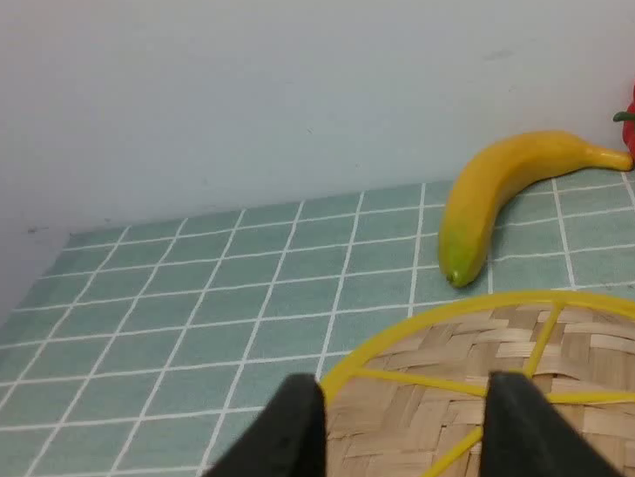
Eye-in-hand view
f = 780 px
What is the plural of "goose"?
The plural of "goose" is "geese".

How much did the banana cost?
I can't tell the banana's price from a photo.

Out of the spot at pixel (237, 429) and the spot at pixel (544, 25), which one is the farther away? Format: JSON
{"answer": "spot at pixel (544, 25)"}

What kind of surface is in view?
A tiled surface with pale grout lines.

Compute the norm of the vector from the spot seen at (591, 398) to the spot at pixel (13, 330). (in inches) Format: JSON
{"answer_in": 15.1}

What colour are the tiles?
The tiles are a greyish green.

What distance separates the spot seen at (591, 398) from the camera? (in inches) Format: JSON
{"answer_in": 12.6}

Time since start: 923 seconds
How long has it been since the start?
923 seconds.

Can you measure the spot at pixel (476, 456) to the spot at pixel (279, 297)? (in inches) Format: JSON
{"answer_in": 8.5}

